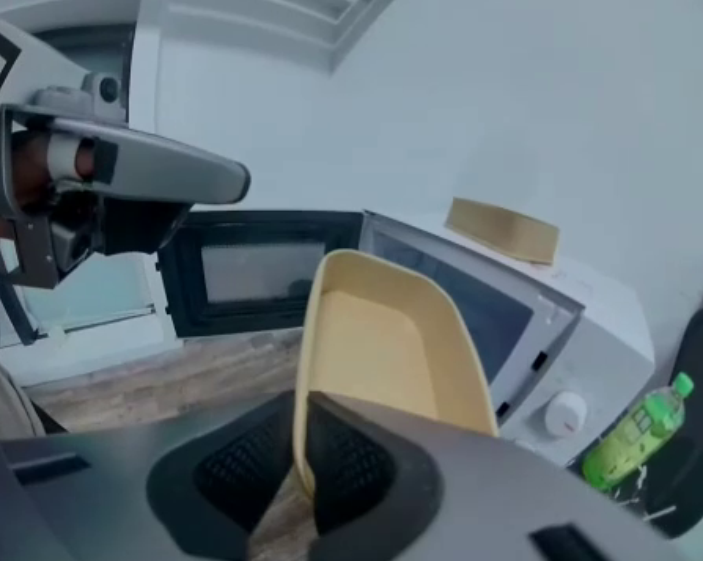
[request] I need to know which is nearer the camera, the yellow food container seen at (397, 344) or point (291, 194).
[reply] The yellow food container seen at (397, 344)
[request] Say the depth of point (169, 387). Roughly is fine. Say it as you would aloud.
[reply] Thirty-five inches
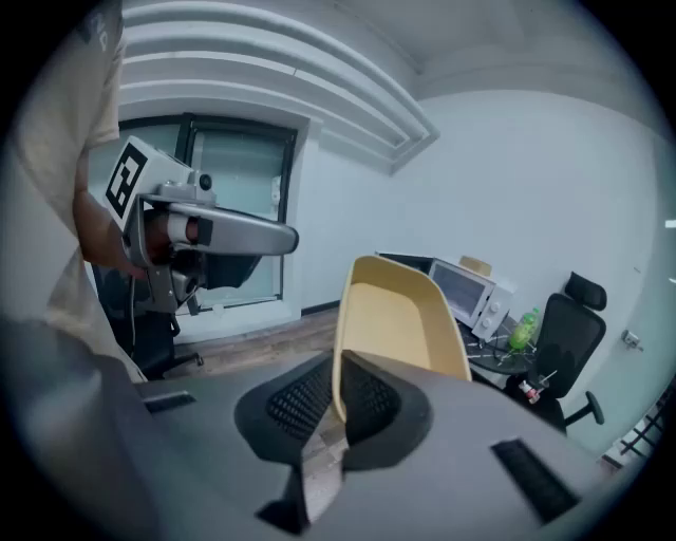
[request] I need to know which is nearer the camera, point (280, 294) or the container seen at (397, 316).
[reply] The container seen at (397, 316)
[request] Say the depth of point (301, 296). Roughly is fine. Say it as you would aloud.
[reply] Sixty inches
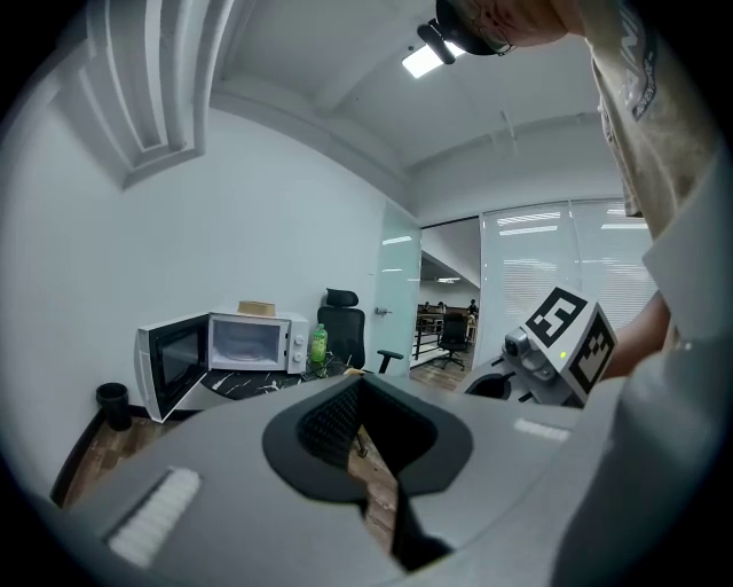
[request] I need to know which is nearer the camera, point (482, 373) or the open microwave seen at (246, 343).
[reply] Point (482, 373)
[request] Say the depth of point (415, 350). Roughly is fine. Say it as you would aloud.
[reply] One hundred fifteen inches
